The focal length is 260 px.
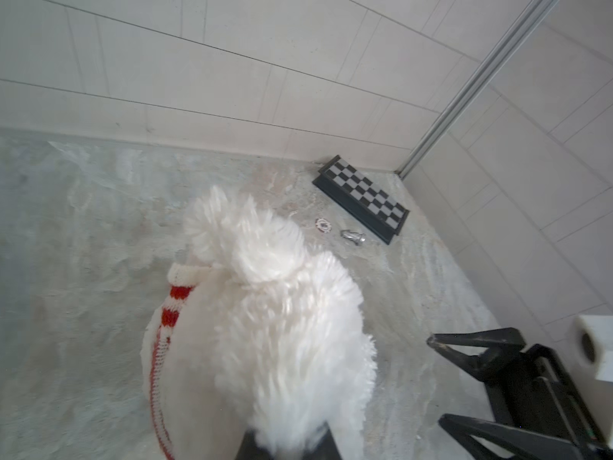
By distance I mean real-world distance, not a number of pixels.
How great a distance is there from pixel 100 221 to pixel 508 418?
1.864 ft

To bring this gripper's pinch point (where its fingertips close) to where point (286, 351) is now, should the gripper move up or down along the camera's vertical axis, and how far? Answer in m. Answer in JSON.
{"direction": "up", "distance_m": 0.023}

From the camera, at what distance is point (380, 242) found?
65.9 centimetres

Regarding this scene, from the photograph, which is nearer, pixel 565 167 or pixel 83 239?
pixel 83 239

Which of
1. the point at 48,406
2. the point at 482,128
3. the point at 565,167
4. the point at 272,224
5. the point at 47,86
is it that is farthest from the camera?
the point at 482,128

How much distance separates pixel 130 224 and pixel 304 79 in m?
0.456

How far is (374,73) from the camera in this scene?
0.642 m

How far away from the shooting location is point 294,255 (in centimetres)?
9.9

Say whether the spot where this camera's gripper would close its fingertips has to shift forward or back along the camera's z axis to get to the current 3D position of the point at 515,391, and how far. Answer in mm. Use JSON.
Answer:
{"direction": "forward", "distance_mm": 160}

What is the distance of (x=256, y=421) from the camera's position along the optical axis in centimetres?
6.4

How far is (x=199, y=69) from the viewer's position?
0.497 metres

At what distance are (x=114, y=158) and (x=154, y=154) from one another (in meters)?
0.071

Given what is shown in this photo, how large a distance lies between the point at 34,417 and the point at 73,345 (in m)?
0.073

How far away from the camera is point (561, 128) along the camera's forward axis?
63.0 centimetres

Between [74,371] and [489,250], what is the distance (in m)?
0.907

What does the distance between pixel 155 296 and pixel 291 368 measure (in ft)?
1.216

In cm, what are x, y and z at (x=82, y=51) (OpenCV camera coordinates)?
(-36.9, -27.5, 41.1)

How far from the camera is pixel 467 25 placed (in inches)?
24.94

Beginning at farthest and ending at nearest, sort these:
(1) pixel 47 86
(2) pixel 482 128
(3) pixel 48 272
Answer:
(2) pixel 482 128 → (1) pixel 47 86 → (3) pixel 48 272

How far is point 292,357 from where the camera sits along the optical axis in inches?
2.85

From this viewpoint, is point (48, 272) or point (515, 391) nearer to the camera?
point (515, 391)

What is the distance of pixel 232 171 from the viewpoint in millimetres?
590

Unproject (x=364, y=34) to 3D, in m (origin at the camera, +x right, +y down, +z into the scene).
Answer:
(0.116, -0.377, 0.564)

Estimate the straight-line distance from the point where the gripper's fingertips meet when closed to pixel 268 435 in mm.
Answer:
31

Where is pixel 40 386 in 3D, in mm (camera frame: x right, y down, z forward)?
(-300, 163, 256)

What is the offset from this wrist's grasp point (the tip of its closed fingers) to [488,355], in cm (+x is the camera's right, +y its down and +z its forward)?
(18.9, 6.2, 17.5)

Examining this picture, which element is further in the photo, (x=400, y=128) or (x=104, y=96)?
(x=400, y=128)
